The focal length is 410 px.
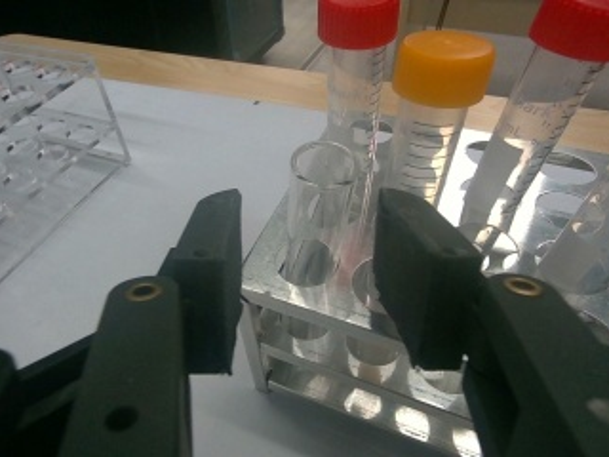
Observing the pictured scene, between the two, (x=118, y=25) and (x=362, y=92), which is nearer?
(x=362, y=92)

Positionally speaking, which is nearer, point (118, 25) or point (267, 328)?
point (267, 328)

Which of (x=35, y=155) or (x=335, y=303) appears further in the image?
(x=35, y=155)

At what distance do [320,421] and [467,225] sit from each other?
92 millimetres

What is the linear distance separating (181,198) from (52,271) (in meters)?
0.081

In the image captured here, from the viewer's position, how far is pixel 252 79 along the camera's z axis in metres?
0.397

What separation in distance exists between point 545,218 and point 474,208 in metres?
0.021

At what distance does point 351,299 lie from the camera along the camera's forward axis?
11.2 cm

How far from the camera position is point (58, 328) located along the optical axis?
18.6 cm

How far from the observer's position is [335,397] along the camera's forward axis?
0.153 metres

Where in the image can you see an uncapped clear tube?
(320, 179)

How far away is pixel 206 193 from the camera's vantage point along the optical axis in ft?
0.823

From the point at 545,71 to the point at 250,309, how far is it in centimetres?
9.9

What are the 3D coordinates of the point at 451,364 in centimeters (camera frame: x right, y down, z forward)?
(2.7, 2.5, 7.8)

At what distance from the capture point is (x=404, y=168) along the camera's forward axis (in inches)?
4.39

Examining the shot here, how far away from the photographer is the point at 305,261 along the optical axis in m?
0.109

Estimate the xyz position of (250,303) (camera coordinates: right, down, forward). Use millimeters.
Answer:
(-16, 22, 121)

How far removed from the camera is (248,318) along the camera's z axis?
0.127 m

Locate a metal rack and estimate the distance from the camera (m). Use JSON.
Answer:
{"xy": [324, 315], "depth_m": 0.110}
